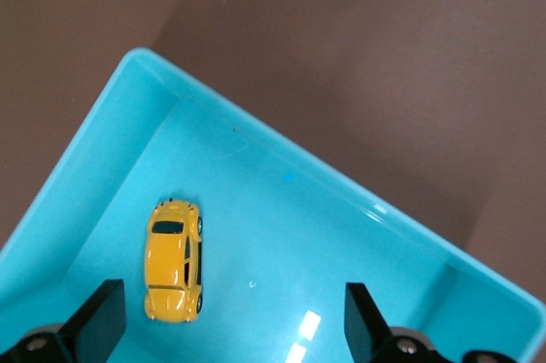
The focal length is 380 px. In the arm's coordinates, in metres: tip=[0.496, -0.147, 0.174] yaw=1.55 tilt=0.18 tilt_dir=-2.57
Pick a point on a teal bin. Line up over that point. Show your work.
Teal bin: at (293, 230)
Spot straight below the gripper: (268, 225)
Error right in the picture ≈ 0.022 m
Error up in the picture ≈ -0.004 m
Picture right, in the arm's axes = (cos(yaw), sin(yaw)) = (cos(1.55), sin(1.55)) = (0.021, 1.000)
Picture up, in the arm's axes = (-sin(yaw), cos(yaw)) = (-1.000, 0.021)
Move = error right · picture right + error up · picture up = 0.022 · (0.021, 1.000) + (-0.004) · (-1.000, 0.021) = (0.004, 0.022) m
Goal = tip + move = (0.496, -0.147) + (0.004, 0.022) = (0.500, -0.125) m
Distance to move = √(0.004² + 0.022²) = 0.022 m
Lined up before the move (within 0.02 m)? 0.022 ≥ 0.02, so no
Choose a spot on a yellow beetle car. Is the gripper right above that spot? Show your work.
Yellow beetle car: at (173, 268)
Spot straight below the gripper: (268, 225)
Error right in the picture ≈ -0.077 m
Error up in the picture ≈ -0.030 m
Picture right, in the arm's axes = (cos(yaw), sin(yaw)) = (cos(1.55), sin(1.55)) = (0.021, 1.000)
Picture up, in the arm's axes = (-sin(yaw), cos(yaw)) = (-1.000, 0.021)
Move = error right · picture right + error up · picture up = -0.077 · (0.021, 1.000) + (-0.030) · (-1.000, 0.021) = (0.028, -0.078) m
Goal = tip + move = (0.496, -0.147) + (0.028, -0.078) = (0.524, -0.225) m
Distance to move = √(0.028² + (-0.078)²) = 0.083 m
Lined up (within 0.02 m)? 0.083 ≥ 0.02, so no
